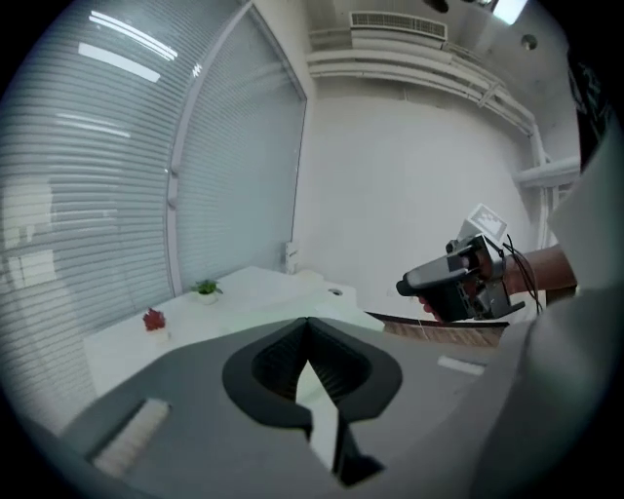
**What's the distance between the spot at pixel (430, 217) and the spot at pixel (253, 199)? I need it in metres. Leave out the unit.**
1.81

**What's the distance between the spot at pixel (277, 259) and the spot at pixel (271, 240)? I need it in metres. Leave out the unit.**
0.23

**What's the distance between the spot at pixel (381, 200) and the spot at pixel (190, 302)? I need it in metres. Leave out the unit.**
1.79

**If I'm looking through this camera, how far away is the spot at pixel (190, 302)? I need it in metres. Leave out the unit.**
0.43

